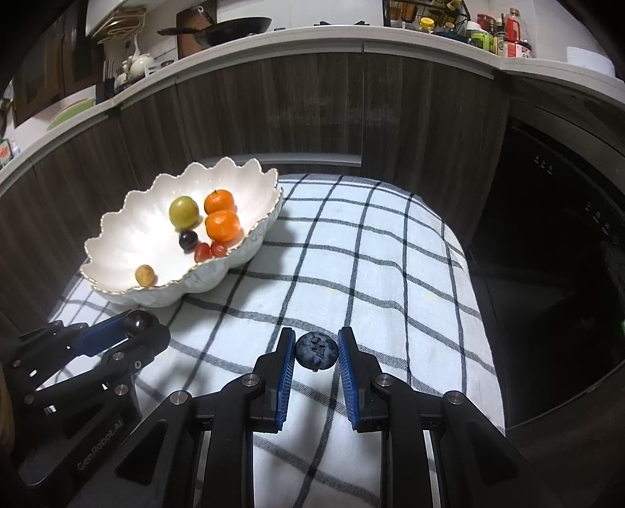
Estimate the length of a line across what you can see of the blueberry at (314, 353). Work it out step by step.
Real size ≈ 1.9 cm
Edge pixels: (308, 369), (324, 333)
Size in the image = √((324 - 308)² + (369 - 333)²) = 39 px
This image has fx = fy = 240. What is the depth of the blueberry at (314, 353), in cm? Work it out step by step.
Distance = focal length × real size / size in the image = 240 × 1.9 / 39 = 11.7 cm
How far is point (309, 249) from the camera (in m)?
0.280
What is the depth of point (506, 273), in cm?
47.7
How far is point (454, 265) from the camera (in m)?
0.236
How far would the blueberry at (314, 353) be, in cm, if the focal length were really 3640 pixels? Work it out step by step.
Distance = focal length × real size / size in the image = 3640 × 1.9 / 39 = 177.3 cm
